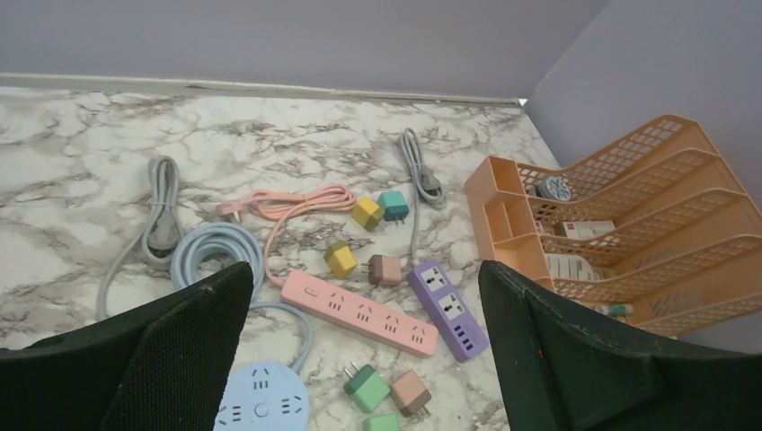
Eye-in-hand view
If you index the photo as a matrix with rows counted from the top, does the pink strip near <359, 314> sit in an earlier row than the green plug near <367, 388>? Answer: yes
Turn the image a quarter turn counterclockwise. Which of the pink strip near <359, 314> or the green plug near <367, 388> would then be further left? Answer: the pink strip
